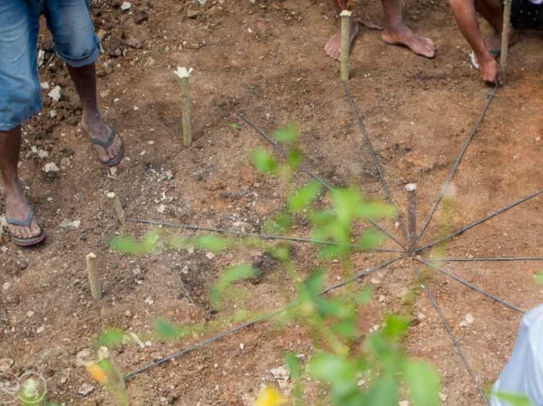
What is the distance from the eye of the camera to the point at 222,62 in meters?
3.58

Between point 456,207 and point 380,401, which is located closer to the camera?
point 380,401

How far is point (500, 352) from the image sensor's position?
95.2 inches

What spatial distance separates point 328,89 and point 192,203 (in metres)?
0.88

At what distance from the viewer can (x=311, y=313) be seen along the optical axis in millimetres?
2544

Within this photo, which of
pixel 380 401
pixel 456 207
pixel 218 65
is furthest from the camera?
pixel 218 65

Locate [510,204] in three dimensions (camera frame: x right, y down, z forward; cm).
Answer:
(90, 1, 290)

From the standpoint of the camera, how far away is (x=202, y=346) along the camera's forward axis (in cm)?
250

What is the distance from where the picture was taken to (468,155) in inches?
122

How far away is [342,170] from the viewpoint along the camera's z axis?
308cm

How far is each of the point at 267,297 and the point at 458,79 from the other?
1.48 meters

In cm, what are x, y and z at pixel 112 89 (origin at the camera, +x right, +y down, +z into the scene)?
(-72, -52, 345)

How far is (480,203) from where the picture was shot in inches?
115

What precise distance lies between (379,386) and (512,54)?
91.4 inches

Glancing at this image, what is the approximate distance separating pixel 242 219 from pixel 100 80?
1087 millimetres

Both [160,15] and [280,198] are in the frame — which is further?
[160,15]

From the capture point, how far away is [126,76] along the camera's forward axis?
3510 millimetres

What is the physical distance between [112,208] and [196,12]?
1306 mm

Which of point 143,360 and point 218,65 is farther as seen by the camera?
point 218,65

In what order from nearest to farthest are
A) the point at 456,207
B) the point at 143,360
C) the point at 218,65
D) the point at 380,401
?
1. the point at 380,401
2. the point at 143,360
3. the point at 456,207
4. the point at 218,65

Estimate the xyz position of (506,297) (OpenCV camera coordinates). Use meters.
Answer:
(0.79, 0.32, 2.58)

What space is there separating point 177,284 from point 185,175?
1.86 feet

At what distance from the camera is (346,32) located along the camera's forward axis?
328 centimetres
